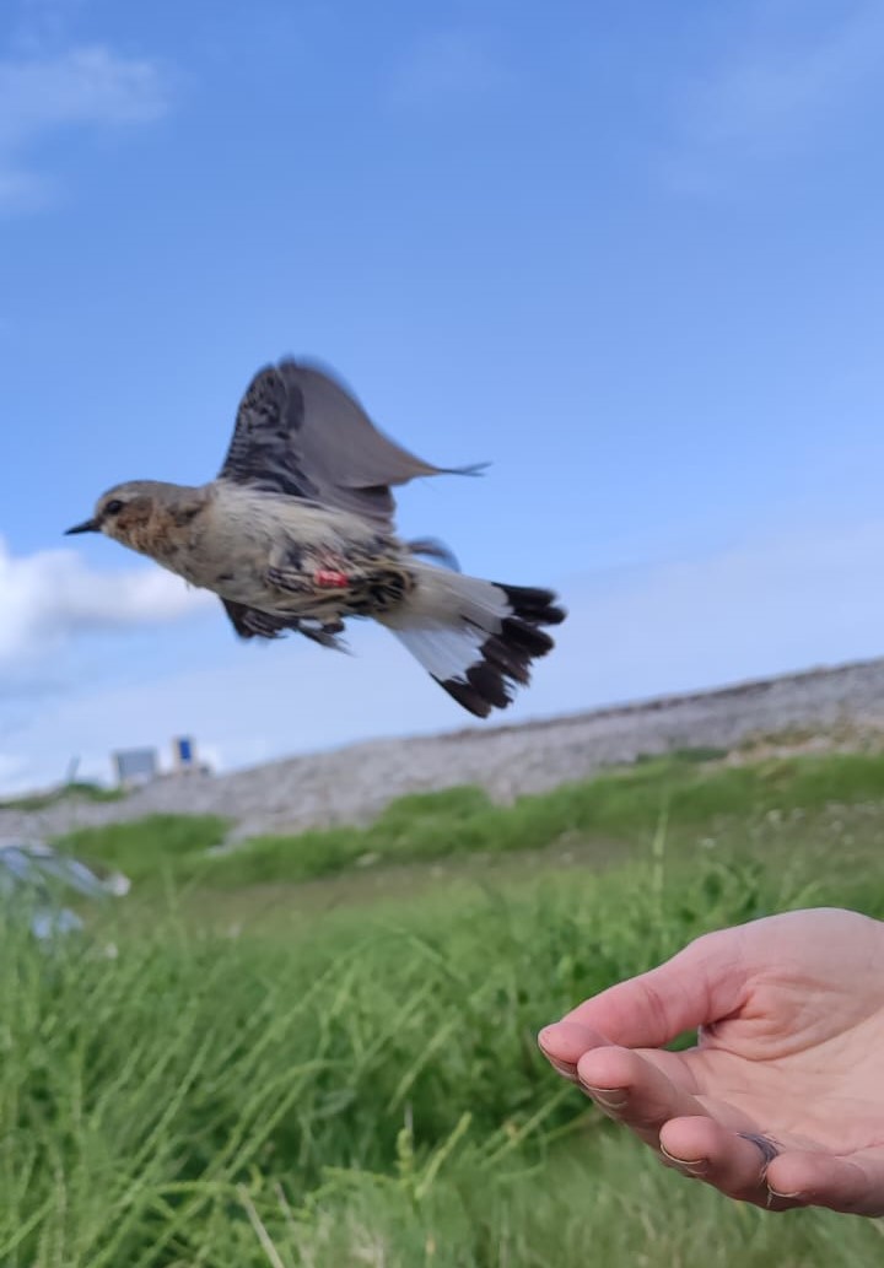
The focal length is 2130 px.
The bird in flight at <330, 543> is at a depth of 59.6 cm.
